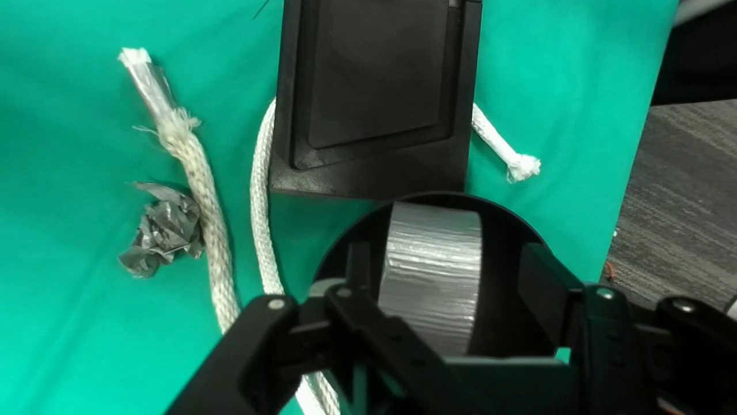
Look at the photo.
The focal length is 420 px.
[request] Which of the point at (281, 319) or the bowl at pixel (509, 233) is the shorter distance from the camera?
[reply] point at (281, 319)
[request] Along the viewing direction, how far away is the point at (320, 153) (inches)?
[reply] 12.4
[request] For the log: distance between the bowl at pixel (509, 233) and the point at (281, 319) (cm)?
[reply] 21.4
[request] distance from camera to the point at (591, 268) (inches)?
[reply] 14.2
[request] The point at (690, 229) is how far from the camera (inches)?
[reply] 49.5
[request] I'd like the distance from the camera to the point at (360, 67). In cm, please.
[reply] 31.2
